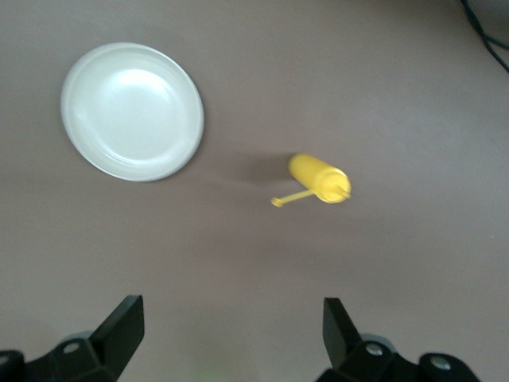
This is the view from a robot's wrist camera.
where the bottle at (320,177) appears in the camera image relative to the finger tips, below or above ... above
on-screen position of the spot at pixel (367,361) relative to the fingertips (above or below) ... below
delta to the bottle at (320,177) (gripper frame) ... right: 9.8 centimeters, then up: 5.0 centimeters, then forward: 25.5 centimeters
